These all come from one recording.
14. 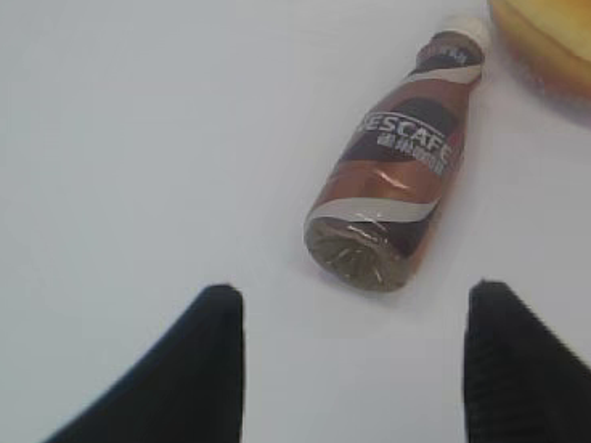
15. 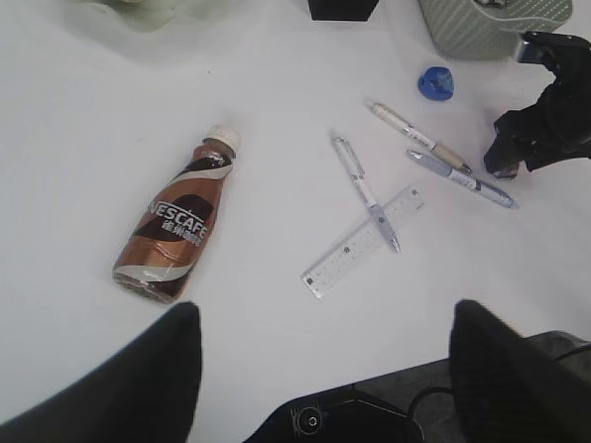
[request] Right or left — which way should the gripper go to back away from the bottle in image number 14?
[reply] left
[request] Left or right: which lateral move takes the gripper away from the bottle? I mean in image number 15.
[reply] right
